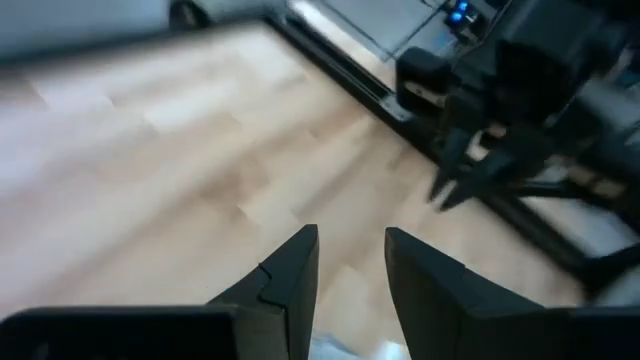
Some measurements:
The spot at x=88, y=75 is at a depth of 15.4 in.
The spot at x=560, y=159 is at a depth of 8.7 in.
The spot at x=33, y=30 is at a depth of 15.0 in.
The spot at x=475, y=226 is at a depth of 20.7 in.
